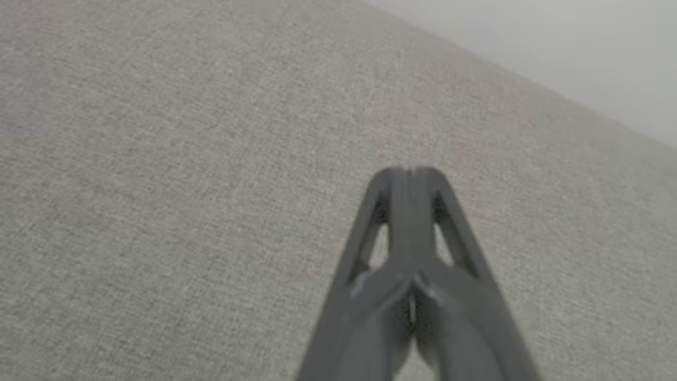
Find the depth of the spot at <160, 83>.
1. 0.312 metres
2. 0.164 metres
1

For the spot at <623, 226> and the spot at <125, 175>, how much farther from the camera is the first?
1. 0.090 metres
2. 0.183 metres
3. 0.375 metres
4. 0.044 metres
1

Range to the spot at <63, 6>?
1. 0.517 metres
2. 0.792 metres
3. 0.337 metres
3

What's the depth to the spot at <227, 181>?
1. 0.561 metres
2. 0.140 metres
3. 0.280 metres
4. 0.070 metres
3

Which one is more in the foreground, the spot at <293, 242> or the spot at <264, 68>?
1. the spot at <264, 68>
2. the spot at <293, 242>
2

